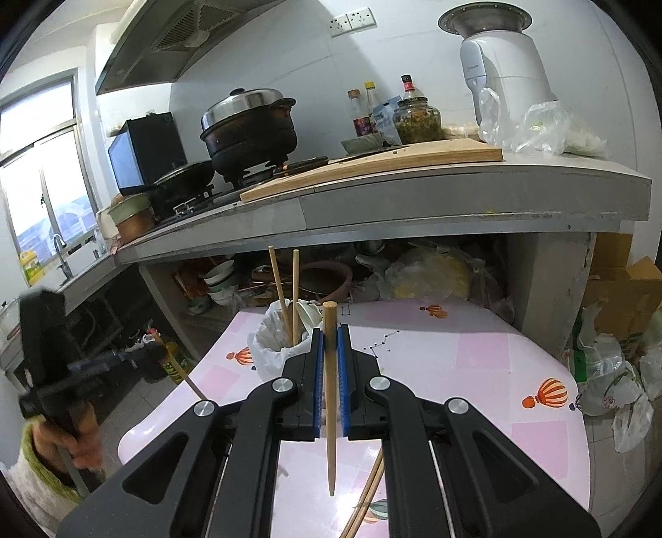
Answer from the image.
Query: The pink balloon-print table at <476, 356> is how far from the camera?
A. 36.5 centimetres B. 18.8 centimetres C. 9.7 centimetres
Result: A
Query: Need depth of the spot at pixel <426, 339> from the camera.
A. 67.1 centimetres B. 43.8 centimetres C. 18.7 centimetres D. 28.6 centimetres
Result: B
Query: Can you measure the spot at pixel <426, 339> to the pink balloon-print table at <476, 356>?
A. 20.3 centimetres B. 40.4 centimetres C. 5.2 centimetres D. 10.3 centimetres
Result: D
Query: Is the spot at pixel <270, 227> at a shallower depth than the cluttered kitchen counter at <455, 199>?
A. No B. Yes
Result: A
Query: Could you check if the spot at pixel <409, 215> is closer to the camera than 70 centimetres?
A. No B. Yes
Result: B
Query: Tell me how far it is between the cluttered kitchen counter at <455, 199> and the spot at pixel <394, 178>.
A. 14.8 centimetres B. 8.7 centimetres C. 5.1 centimetres D. 25.4 centimetres
Result: B
Query: Is the spot at pixel <240, 219> less than 23 centimetres out from the lens?
A. Yes B. No
Result: B
